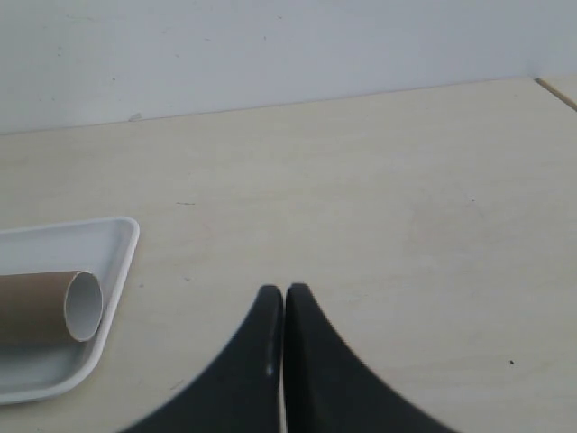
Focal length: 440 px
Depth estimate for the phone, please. I don't see the phone anywhere in the frame.
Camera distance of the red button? I don't see the red button anywhere in the frame.
